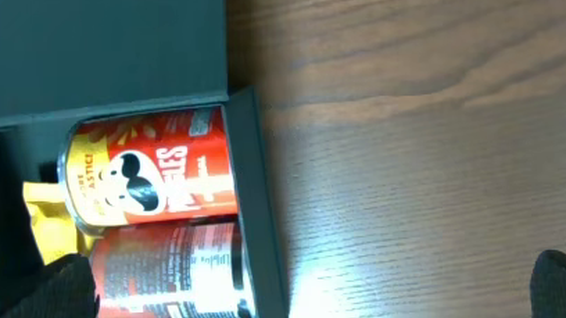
Question: Nudging the yellow snack packet @ <61, 240> sideways with fingers on its left side in the camera's view: toward the gripper or away from the gripper?
Answer: Toward the gripper

Question: Reading the image from its top edge downward, does the lid come before the yellow snack packet @ <61, 240>?
Answer: Yes

Question: If you rotated this photo by 180 degrees, would the yellow snack packet @ <61, 240> be the higher of the two, compared with the lid?
Answer: Yes

Question: After a left-right mirror of this image, would the lid sit in the left or right half?
Answer: Right

Question: Is the horizontal gap from the yellow snack packet @ <61, 240> to the left edge bigger than half the image width?
Answer: No

